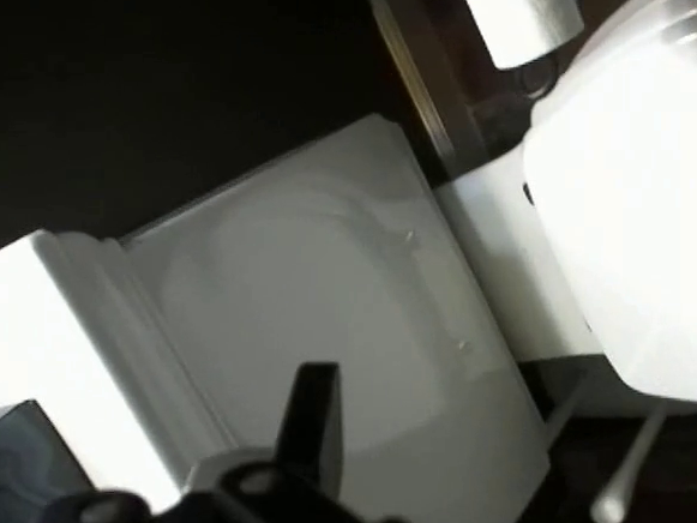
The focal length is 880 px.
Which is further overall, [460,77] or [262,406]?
[460,77]

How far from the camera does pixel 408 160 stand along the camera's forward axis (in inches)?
33.61

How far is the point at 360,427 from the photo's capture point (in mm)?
716

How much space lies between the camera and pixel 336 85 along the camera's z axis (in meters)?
1.06

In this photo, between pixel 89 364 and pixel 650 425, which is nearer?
pixel 89 364

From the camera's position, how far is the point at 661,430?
924 millimetres

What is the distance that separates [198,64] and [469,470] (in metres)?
0.49

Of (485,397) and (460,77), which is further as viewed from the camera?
(460,77)

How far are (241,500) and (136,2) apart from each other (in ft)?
2.76

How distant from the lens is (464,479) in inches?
31.77

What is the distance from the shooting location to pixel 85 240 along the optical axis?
55.6cm

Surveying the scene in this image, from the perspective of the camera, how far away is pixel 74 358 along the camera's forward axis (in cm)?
54.9

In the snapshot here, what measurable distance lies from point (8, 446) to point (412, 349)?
35.2cm

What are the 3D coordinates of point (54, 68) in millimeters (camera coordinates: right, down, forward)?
(-259, -170, 806)

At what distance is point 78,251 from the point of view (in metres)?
0.55

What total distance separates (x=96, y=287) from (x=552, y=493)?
0.61 meters

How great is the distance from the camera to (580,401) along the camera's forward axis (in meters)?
0.99

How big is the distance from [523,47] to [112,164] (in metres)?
0.47

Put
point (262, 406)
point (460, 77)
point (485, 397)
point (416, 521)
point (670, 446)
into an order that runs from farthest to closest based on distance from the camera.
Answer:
point (460, 77), point (670, 446), point (485, 397), point (416, 521), point (262, 406)

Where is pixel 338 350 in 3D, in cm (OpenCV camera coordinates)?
(-0.7, 7.3, 71.8)

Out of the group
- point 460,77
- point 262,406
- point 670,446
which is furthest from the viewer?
point 460,77

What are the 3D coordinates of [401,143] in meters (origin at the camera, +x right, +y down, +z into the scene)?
(0.052, -0.114, 0.853)

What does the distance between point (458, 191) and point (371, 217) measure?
110mm
